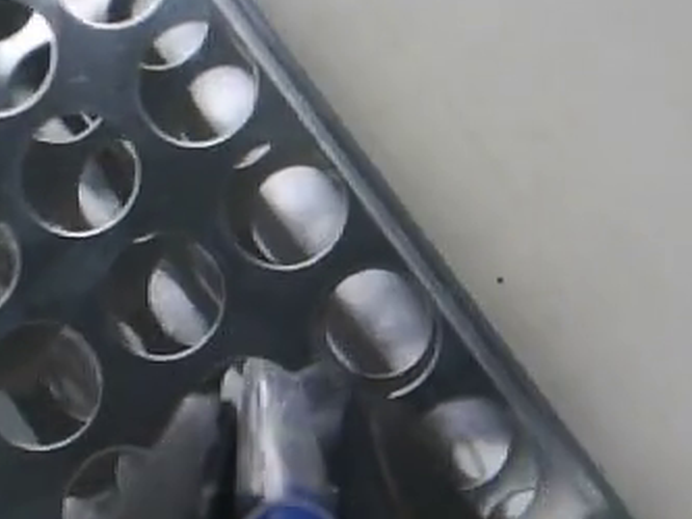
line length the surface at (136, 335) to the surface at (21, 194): 1.3 inches
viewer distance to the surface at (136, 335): 7.1 inches
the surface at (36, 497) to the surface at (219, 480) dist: 3.7 inches
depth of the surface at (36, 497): 7.0 inches
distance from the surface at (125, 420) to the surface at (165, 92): 2.2 inches
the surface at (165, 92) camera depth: 6.9 inches
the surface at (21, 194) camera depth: 7.0 inches
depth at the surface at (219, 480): 3.8 inches
